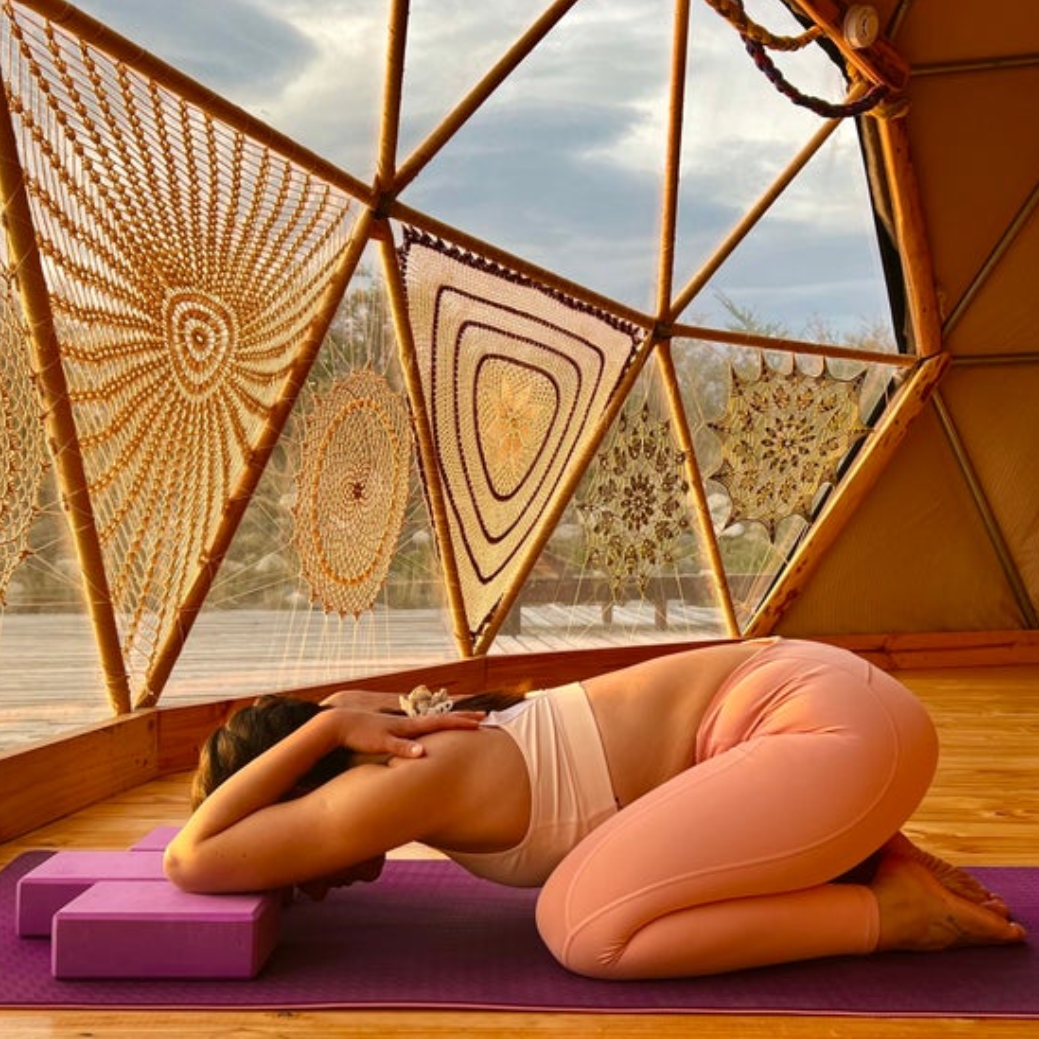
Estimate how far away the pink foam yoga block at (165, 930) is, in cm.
216.2
